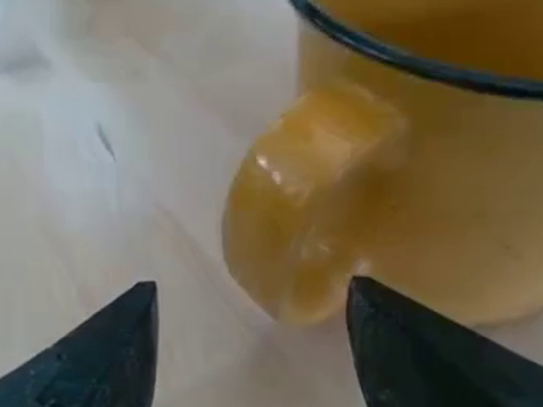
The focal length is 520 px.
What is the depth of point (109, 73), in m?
0.276
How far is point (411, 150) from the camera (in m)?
0.118
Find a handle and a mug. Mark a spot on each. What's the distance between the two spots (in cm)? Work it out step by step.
Handle: pixel (330, 145), depth ≈ 11.5 cm
Mug: pixel (508, 51), depth ≈ 17.3 cm
Difference across the image ≈ 8.5 cm
Depth difference = 17.3 − 11.5 = 5.8 cm
Total distance = √(difference across the image² + depth difference²) = √(8.5² + 5.8²) = 10.3 cm
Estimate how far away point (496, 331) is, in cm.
16.0
